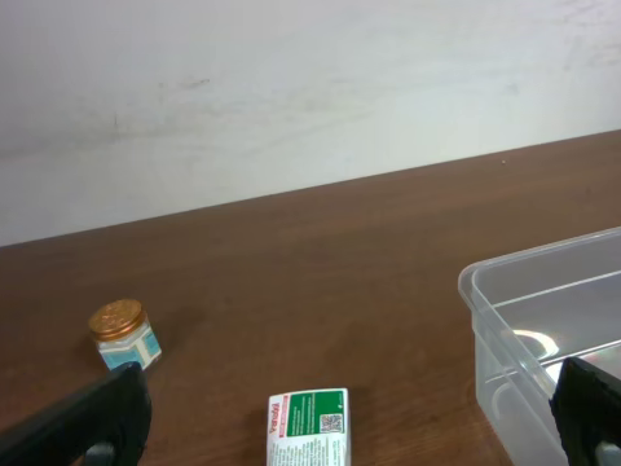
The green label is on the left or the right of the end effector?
Left, no doubt.
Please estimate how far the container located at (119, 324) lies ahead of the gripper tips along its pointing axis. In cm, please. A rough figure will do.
About 18 cm along the axis.
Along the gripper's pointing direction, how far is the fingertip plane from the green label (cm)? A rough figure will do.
Around 12 cm to go.
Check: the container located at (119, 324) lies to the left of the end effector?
yes
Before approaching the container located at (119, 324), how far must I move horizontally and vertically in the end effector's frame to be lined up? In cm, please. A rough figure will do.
Shift 18 cm to the left and 13 cm down.
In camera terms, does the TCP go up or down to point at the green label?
The gripper should go down.
